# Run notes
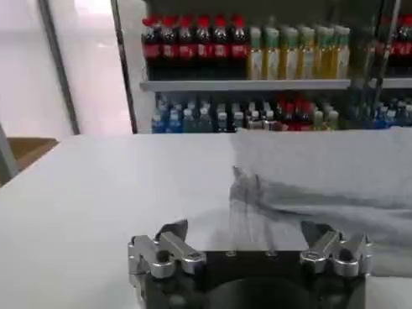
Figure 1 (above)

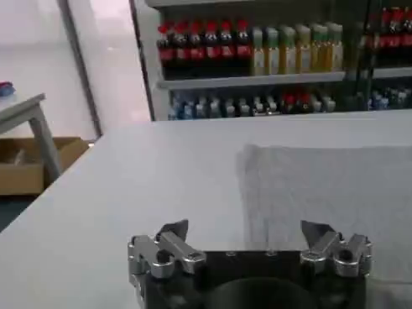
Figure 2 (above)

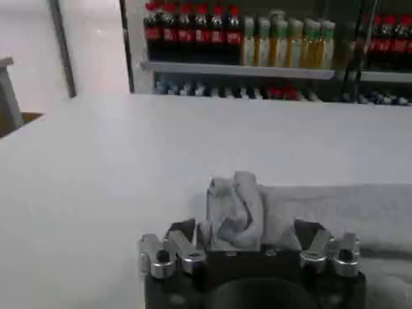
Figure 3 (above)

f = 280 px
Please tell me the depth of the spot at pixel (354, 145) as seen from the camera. 0.393 m
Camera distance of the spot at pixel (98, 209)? 0.266 m
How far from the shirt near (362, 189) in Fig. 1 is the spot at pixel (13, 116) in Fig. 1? 2.261 m
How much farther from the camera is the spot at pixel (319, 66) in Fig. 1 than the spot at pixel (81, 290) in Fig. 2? 0.876 m
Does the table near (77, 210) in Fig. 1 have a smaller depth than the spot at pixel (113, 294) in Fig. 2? no
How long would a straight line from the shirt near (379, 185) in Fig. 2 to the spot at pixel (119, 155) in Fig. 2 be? 0.417 m
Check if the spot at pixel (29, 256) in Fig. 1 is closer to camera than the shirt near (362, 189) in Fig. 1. yes
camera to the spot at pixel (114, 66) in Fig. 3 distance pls 1.942 m
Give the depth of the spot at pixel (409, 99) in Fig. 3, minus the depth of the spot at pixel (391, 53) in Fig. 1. 0.272 m
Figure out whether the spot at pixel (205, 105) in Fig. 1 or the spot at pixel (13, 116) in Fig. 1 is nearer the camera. the spot at pixel (205, 105) in Fig. 1
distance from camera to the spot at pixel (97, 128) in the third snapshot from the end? 1.994 m
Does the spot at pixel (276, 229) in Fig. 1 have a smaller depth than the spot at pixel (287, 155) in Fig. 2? yes
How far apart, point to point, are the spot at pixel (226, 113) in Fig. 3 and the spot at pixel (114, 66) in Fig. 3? 1.662 m
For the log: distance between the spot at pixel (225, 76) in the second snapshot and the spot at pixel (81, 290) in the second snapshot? 1.167 m
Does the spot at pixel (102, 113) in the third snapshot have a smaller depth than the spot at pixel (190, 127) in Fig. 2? yes
